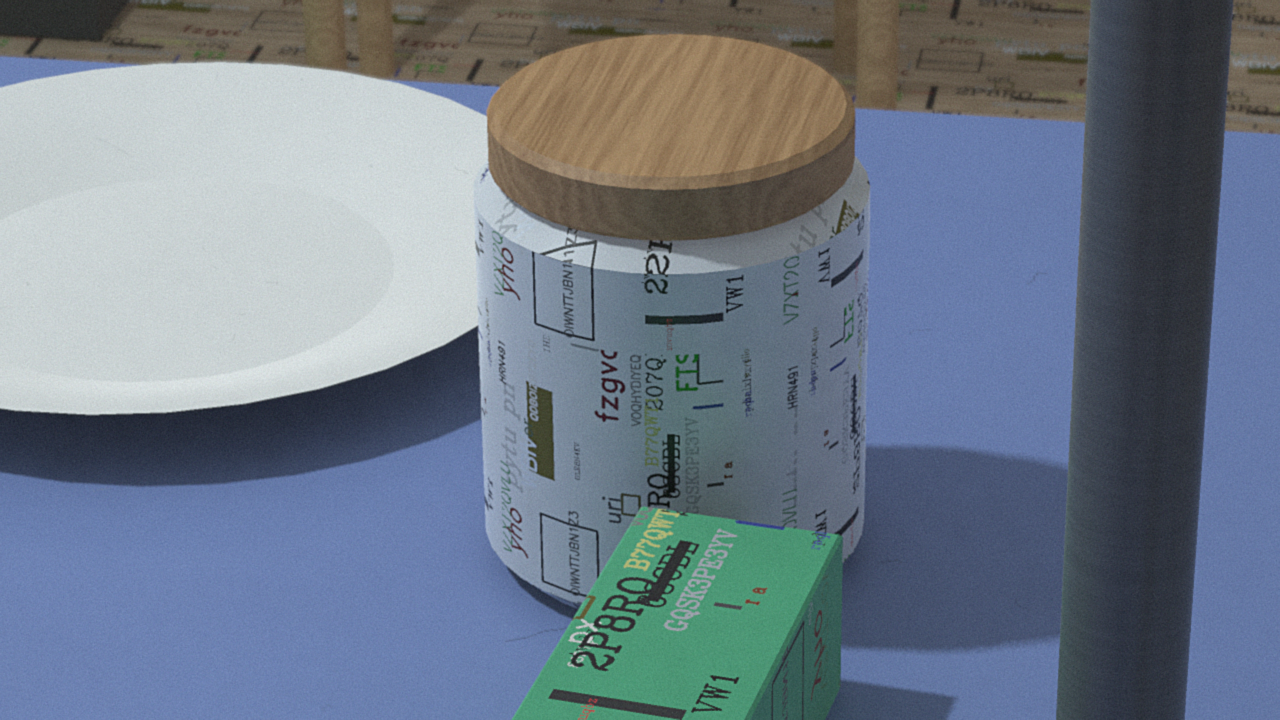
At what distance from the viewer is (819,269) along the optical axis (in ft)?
2.588

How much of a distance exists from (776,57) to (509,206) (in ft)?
0.245

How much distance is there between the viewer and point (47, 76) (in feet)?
3.604

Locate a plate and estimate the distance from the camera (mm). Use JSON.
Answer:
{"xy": [227, 233], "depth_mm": 993}

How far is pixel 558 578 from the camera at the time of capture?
2.689 feet

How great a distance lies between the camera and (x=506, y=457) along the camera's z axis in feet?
2.688

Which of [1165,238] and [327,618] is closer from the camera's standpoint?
[1165,238]

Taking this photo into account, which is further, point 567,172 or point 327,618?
point 327,618

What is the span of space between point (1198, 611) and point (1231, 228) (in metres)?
0.199

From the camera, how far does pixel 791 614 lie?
2.463 ft

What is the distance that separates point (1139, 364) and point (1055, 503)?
27.1cm

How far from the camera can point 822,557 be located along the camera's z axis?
30.34 inches

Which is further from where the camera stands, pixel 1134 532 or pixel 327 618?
pixel 327 618

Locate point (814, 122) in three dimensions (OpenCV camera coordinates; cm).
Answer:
(3.8, -5.1, 79.3)

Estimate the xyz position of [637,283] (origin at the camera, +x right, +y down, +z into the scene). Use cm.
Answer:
(-0.1, -1.6, 77.6)

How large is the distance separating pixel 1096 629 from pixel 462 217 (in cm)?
38.8

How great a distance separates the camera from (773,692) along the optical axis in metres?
0.735

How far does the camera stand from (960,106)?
288.1cm
